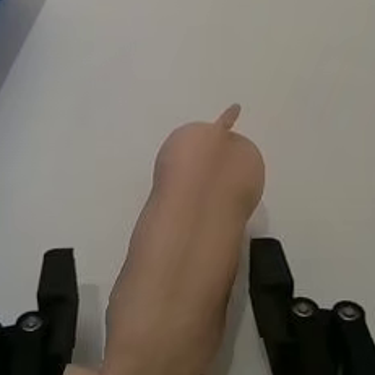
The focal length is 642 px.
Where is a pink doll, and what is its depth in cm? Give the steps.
Position in the image: (181, 240)
Edges: (129, 245), (231, 288)
Span in the image = √((231 − 129)² + (288 − 245)²) = 111 px
Actual span ≈ 3.0 cm
Depth = focal length × actual span ÷ span in the image = 642 × 3.0 ÷ 111 = 17.4 cm
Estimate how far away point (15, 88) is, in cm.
23.1
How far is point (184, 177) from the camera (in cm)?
16.9
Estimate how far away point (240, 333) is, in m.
0.185
